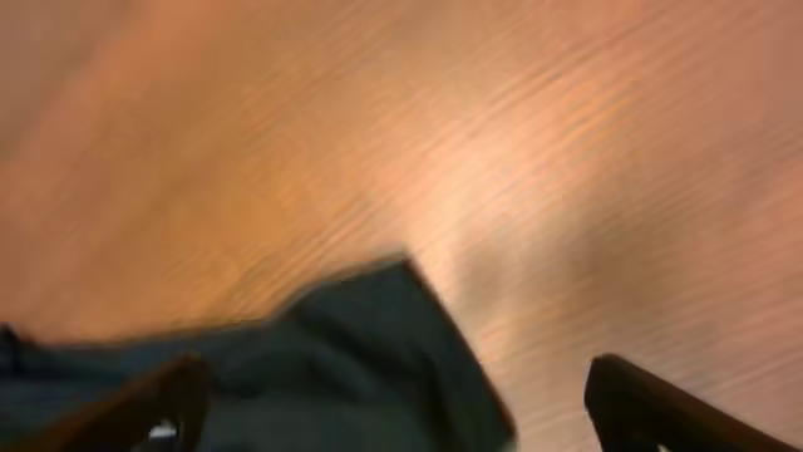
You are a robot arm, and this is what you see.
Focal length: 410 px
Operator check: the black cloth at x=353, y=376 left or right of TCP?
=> Left.
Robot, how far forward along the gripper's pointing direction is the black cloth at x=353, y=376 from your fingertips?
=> 5.6 in.
